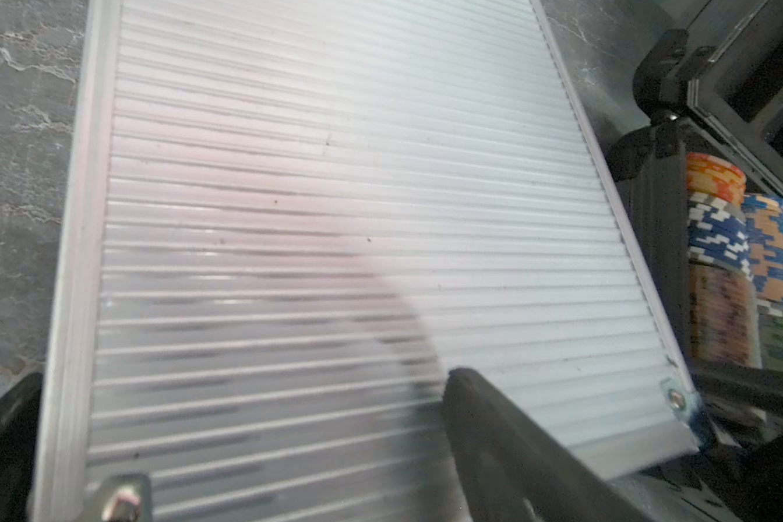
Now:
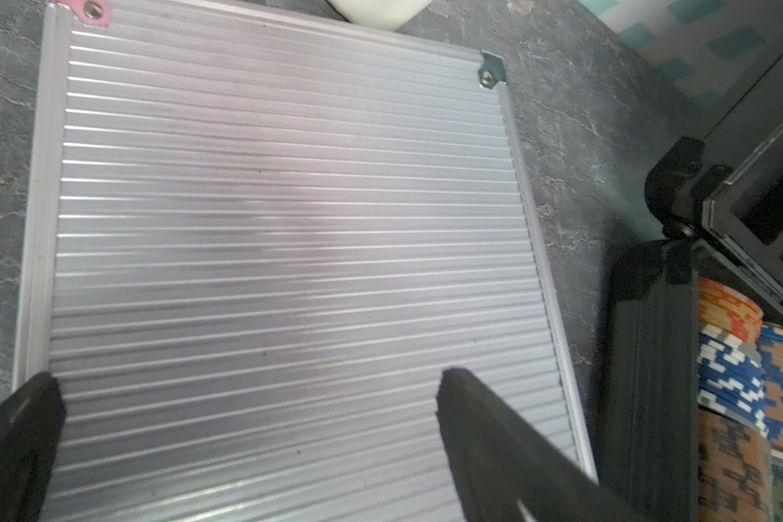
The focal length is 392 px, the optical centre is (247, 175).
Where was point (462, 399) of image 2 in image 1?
on the gripper
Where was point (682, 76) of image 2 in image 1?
out of view
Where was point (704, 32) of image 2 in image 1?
out of view
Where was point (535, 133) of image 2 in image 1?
hidden
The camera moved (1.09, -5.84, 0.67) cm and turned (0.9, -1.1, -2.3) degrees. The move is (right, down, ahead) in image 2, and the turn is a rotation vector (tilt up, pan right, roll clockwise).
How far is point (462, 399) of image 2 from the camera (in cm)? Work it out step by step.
Same point in image 1: it moves with the camera, so can't triangulate
Depth by eye ≈ 8.4 cm
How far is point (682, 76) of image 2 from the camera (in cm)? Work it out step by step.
Same point in image 1: out of view, so can't triangulate
Depth by eye ≈ 42.0 cm
